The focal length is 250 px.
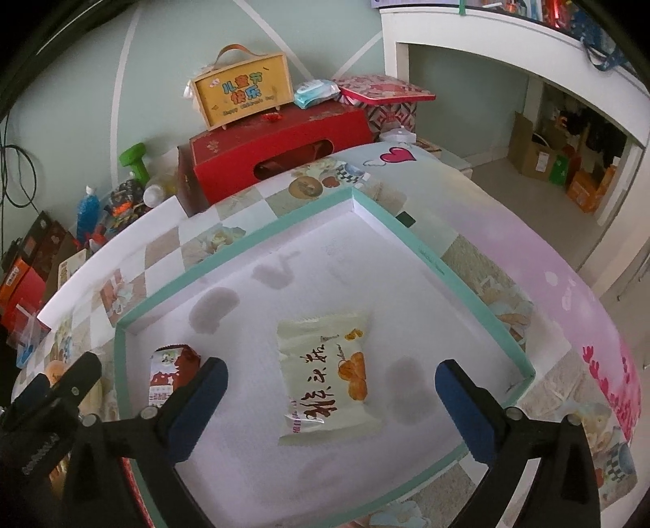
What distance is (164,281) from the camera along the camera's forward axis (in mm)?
246

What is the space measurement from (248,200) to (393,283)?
21.3 centimetres

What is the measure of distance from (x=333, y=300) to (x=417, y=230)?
0.098 meters

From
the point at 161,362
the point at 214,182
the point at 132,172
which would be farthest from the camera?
the point at 132,172

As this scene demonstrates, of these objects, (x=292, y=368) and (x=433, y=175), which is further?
(x=433, y=175)

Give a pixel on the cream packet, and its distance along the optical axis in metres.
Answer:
(328,376), 0.148 metres

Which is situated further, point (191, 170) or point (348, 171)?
point (191, 170)

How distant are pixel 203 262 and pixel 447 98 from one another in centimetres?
104.4

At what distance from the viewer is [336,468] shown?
0.132m

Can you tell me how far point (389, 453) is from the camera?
0.434ft

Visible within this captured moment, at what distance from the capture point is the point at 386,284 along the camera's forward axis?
7.95 inches

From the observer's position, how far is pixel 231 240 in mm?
264

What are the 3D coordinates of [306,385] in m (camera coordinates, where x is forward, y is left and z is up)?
(0.147, 0.014, -0.061)

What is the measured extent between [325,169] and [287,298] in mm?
201

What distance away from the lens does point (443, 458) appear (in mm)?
123

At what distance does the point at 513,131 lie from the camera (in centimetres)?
96.8

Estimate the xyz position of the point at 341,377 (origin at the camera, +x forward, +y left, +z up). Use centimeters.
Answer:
(14.6, -0.8, -5.5)

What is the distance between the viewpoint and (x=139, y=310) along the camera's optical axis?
0.655 ft
